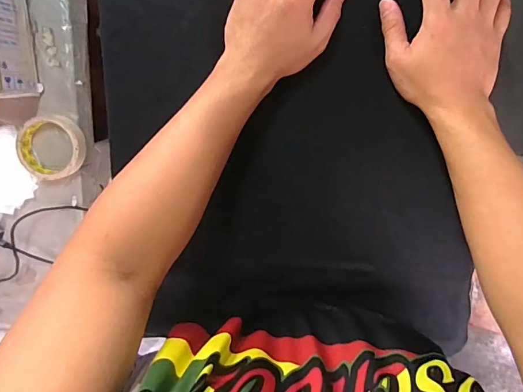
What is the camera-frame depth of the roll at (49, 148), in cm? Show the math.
Edges: (16, 148), (86, 148)
Actual size across the view ≈ 10.4 cm
Apparent size = 86 - 16 = 70 px
Focal length ≈ 380 px
Depth = focal length * actual size / apparent size = 380 * 10.4 / 70 = 56.5 cm
